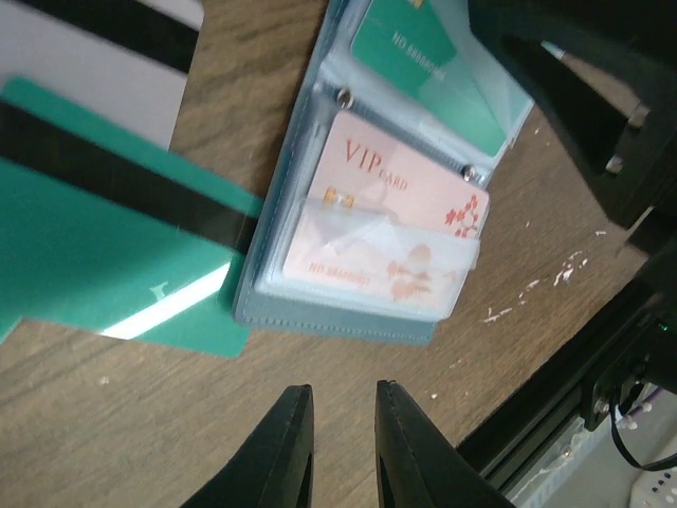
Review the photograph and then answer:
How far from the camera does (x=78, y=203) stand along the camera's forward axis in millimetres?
103

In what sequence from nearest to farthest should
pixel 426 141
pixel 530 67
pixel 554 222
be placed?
1. pixel 530 67
2. pixel 426 141
3. pixel 554 222

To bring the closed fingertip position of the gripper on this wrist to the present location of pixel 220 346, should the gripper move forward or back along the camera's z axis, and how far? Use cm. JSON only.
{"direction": "forward", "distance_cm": 4.5}

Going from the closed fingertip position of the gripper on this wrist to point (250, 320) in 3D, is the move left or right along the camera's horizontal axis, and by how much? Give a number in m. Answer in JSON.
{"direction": "left", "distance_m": 0.031}

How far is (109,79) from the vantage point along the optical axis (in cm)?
10.0

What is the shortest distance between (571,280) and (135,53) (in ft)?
0.920

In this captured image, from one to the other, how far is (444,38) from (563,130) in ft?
0.169

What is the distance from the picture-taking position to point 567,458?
1.163 feet

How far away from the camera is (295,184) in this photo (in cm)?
12.5

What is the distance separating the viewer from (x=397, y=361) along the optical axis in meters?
0.198

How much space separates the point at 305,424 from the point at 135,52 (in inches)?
3.80

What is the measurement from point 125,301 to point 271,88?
0.075 meters

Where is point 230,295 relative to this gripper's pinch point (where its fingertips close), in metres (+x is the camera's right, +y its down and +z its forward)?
(-0.038, -0.022, 0.041)

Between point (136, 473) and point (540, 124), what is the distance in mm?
228

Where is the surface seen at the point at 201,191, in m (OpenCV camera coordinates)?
(-0.041, -0.019, 0.121)

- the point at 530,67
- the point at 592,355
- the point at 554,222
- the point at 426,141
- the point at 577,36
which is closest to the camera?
the point at 577,36

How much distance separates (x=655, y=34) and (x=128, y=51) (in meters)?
0.114

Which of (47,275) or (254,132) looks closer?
(47,275)

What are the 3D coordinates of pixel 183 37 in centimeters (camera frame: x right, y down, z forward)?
(-4.1, -5.7, 10.6)

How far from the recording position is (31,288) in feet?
0.338

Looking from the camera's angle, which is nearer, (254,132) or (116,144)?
(116,144)

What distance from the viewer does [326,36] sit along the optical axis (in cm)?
12.4

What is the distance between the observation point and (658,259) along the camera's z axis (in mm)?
102

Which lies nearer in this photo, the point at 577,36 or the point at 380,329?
the point at 577,36

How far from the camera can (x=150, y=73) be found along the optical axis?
10.5 centimetres

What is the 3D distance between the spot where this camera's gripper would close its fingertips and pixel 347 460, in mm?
122

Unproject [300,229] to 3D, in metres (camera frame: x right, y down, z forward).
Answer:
(-0.013, -0.009, 0.128)
